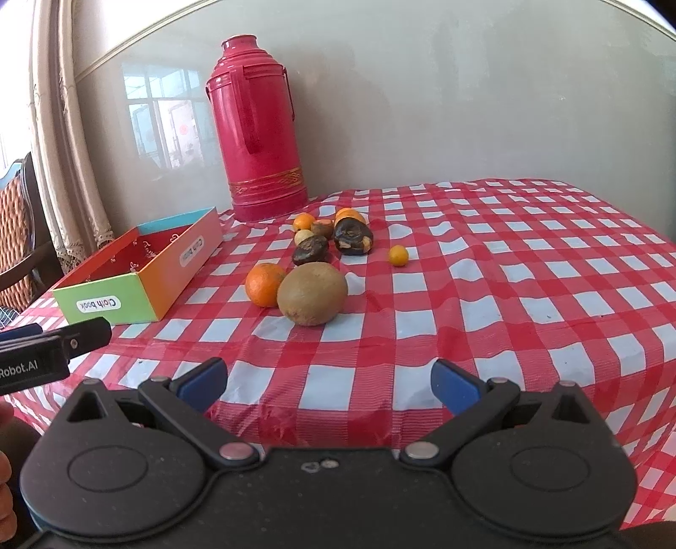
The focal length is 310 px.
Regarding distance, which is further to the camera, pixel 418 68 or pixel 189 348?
pixel 418 68

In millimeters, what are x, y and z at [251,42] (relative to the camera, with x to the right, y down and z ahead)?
(-143, -441, 425)

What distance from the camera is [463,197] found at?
48.2 cm

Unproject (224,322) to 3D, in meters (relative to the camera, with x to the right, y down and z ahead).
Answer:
(-0.094, 0.031, 0.268)

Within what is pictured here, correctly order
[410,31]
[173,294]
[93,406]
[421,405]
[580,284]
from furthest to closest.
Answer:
[410,31]
[173,294]
[580,284]
[421,405]
[93,406]

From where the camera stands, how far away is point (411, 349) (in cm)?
19.8

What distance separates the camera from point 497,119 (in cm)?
52.2

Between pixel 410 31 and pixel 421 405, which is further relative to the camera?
pixel 410 31

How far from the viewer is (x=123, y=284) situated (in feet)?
0.850

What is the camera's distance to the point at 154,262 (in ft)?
0.937

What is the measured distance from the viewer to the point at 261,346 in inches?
8.84

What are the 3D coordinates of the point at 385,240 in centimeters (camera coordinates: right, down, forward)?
(6.6, -5.5, 36.7)

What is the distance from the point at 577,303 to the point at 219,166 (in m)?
0.699

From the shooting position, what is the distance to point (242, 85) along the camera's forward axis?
0.406 m

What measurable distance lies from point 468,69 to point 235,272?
1.944 ft

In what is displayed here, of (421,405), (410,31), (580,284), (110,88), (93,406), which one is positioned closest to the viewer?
(93,406)

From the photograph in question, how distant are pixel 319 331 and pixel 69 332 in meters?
0.172

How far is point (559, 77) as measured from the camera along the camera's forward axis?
1.427 feet

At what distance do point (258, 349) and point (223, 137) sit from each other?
1.414 ft

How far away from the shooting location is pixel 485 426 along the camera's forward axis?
6.4 centimetres

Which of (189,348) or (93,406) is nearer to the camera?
(93,406)

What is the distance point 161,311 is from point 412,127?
0.557m

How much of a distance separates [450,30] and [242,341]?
26.67 inches
